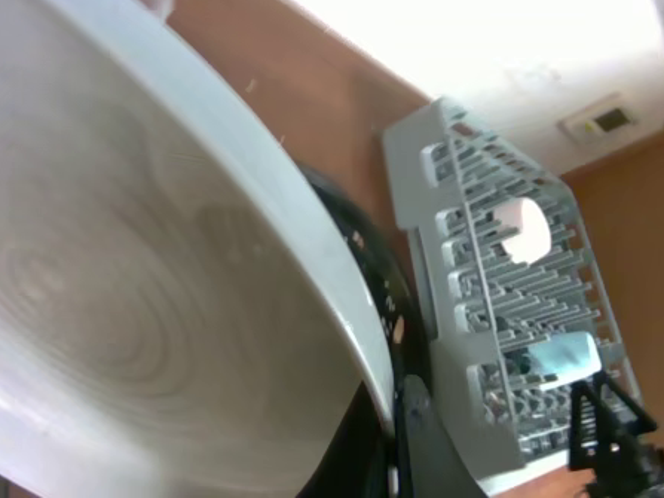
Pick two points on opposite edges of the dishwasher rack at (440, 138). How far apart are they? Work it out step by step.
Actual span: about 53.0 cm
Opposite edges: (438, 100), (556, 452)
Span in the image = sqrt((556 - 438)^2 + (452 - 100)^2) = 371 px
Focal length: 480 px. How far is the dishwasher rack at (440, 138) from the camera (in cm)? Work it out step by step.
Distance from the camera = focal length * actual span / span in the image = 480 * 53.0 / 371 = 68.6 cm
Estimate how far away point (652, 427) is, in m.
0.506
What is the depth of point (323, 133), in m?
0.593
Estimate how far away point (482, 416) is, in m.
0.514
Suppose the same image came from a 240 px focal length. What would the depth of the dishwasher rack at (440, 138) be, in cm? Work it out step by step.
Distance from the camera = focal length * actual span / span in the image = 240 * 53.0 / 371 = 34.3 cm
